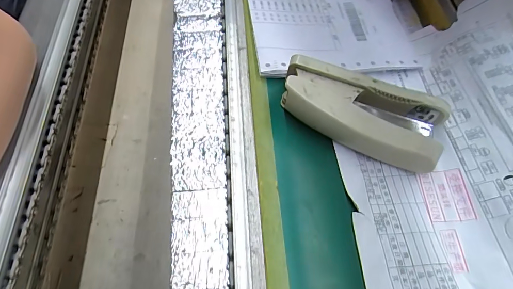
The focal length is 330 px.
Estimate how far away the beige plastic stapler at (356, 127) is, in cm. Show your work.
Edge pixels: (281, 96), (442, 147)
Actual span: about 11.9 cm
Span in pixels = sqrt((442 - 281)^2 + (147 - 96)^2) = 169 px
Depth = focal length * actual span / span in pixels = 330 * 11.9 / 169 = 23.2 cm
